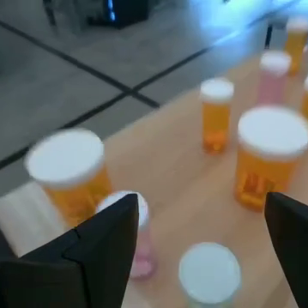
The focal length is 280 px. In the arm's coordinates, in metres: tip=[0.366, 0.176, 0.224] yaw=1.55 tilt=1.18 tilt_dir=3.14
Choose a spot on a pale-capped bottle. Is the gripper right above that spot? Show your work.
Pale-capped bottle: at (209, 270)
Spot straight below the gripper: (200, 243)
Offset right in the picture ≈ 0.003 m
Offset up in the picture ≈ -0.012 m
Picture right, in the arm's axes = (cos(yaw), sin(yaw)) = (cos(1.55), sin(1.55)) = (0.021, 1.000)
Picture up, in the arm's axes = (-sin(yaw), cos(yaw)) = (-1.000, 0.021)
Move = offset right × picture right + offset up × picture up = 0.003 × (0.021, 1.000) + (-0.012) × (-1.000, 0.021) = (0.012, 0.003) m
Target = tip + move = (0.366, 0.176) + (0.012, 0.003) = (0.378, 0.179) m
Length of the move = √(0.012² + 0.003²) = 0.012 m
Lined up (within 0.02 m)? 0.012 < 0.02, so yes
